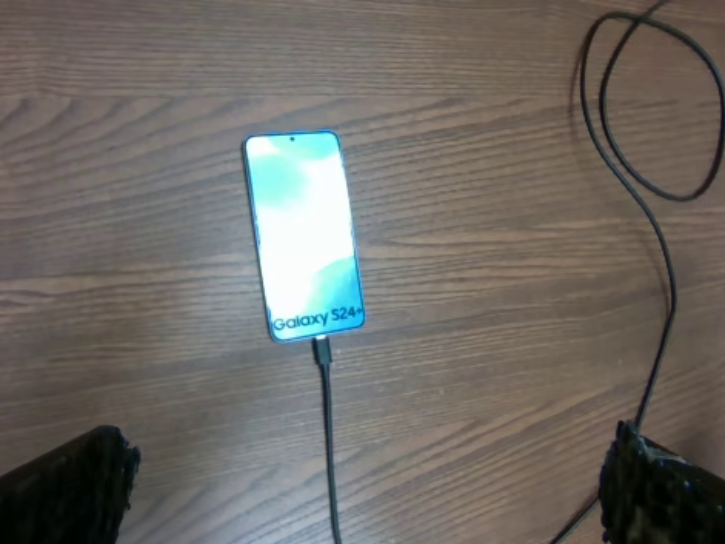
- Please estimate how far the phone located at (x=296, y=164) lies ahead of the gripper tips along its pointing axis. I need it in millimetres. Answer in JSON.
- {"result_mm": 313}
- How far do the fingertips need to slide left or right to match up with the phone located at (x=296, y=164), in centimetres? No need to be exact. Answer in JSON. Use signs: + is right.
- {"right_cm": -6}
